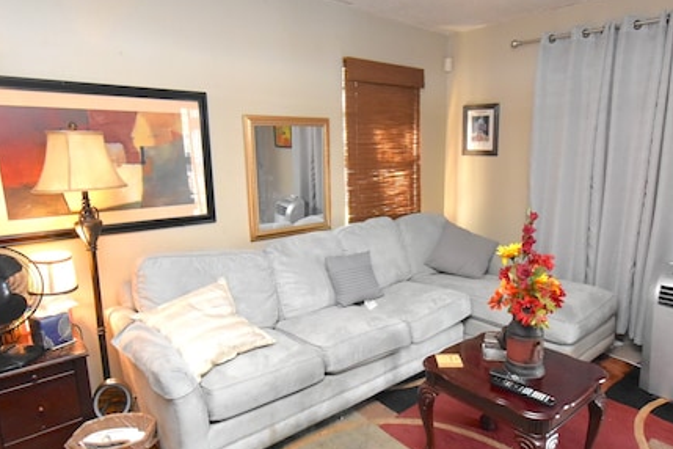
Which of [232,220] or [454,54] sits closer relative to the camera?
[232,220]

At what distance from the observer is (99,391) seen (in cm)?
228

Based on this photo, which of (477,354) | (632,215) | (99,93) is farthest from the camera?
(632,215)

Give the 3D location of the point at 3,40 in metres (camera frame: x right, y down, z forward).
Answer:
(-1.54, -0.85, 2.26)

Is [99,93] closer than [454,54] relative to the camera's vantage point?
Yes

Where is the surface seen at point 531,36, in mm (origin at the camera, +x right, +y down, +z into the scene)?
(1584, -1512, 3540)

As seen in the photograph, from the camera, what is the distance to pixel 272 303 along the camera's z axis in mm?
2702

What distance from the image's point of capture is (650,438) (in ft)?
6.93

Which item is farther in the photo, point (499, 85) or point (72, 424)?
point (499, 85)

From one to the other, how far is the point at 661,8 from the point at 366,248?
99.8 inches

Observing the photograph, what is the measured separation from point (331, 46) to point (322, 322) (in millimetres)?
2046

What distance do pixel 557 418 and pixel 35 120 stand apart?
8.85 ft

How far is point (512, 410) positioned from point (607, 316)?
172cm

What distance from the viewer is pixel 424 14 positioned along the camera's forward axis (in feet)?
11.7

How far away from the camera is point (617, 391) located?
2.57m

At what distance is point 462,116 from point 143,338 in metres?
3.31

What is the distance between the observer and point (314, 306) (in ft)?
9.32

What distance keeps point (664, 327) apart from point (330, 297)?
6.59 feet

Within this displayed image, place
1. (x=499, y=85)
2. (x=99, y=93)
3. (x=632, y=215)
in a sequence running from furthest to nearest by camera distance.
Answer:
(x=499, y=85)
(x=632, y=215)
(x=99, y=93)

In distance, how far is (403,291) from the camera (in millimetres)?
3116

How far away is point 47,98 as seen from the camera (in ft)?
7.75

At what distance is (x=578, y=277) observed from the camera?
331 cm

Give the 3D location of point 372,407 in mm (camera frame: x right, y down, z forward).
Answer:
(218, 1063, 2540)
